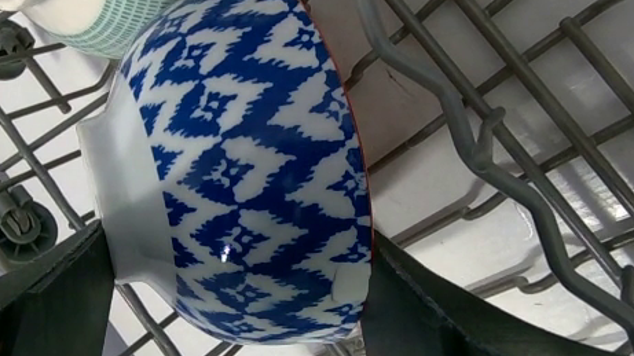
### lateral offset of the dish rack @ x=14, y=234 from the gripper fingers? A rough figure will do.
10 cm left

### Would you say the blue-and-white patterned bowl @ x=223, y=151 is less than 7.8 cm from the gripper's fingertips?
Yes

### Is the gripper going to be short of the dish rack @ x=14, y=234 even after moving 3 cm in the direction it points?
Yes

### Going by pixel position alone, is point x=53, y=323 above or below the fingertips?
Below

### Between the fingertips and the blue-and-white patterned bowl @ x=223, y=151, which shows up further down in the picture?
The fingertips

